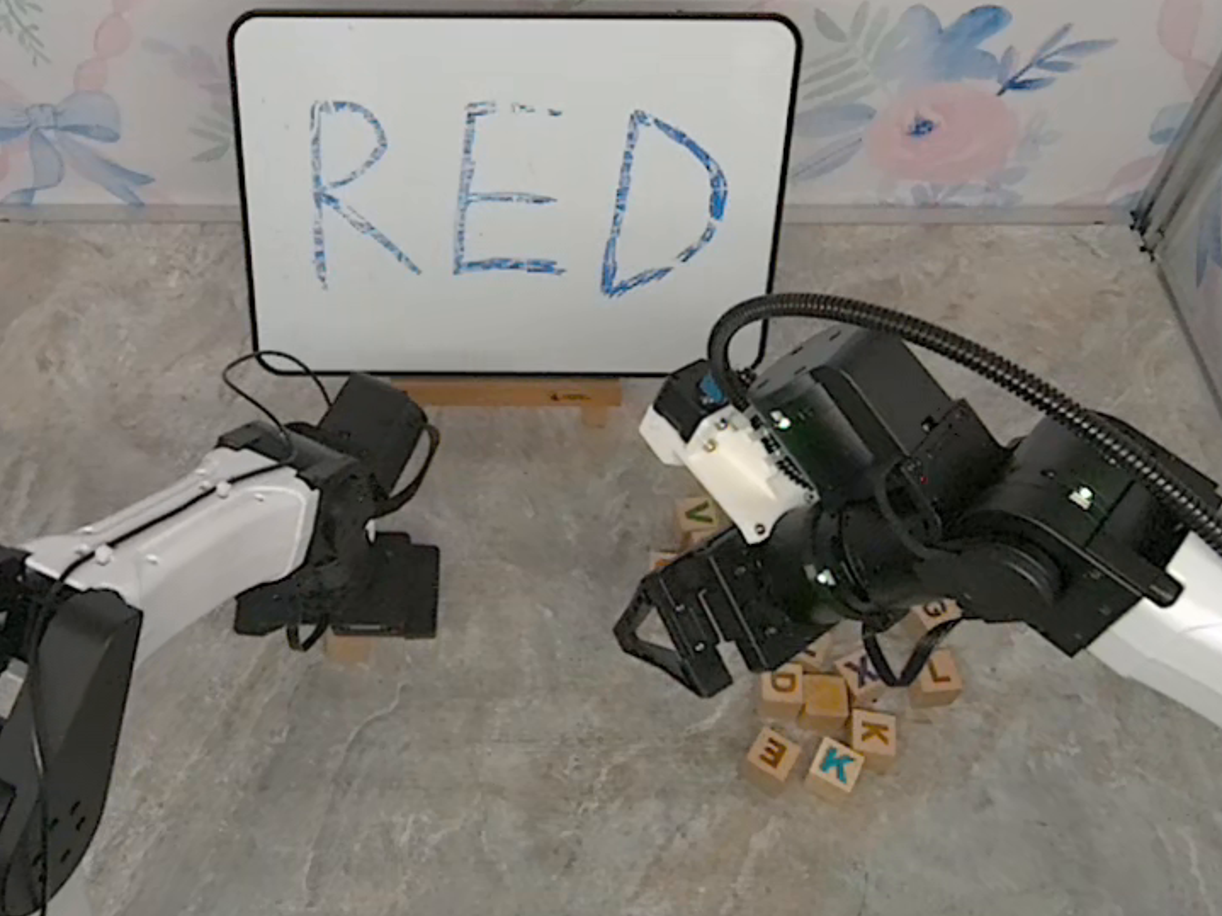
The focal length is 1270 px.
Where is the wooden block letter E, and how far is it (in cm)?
(774, 755), 87.5 cm
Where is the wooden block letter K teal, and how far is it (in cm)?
(831, 770), 86.9 cm
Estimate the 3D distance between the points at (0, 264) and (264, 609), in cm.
53.7
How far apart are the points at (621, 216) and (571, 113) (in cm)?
9.1
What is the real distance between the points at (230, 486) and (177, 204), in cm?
70.0
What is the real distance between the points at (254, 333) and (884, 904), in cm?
62.0
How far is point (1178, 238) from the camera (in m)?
1.253
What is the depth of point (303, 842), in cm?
86.4
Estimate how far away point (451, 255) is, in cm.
100.0
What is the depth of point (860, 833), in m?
0.872
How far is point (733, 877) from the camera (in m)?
0.852
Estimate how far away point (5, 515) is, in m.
1.029
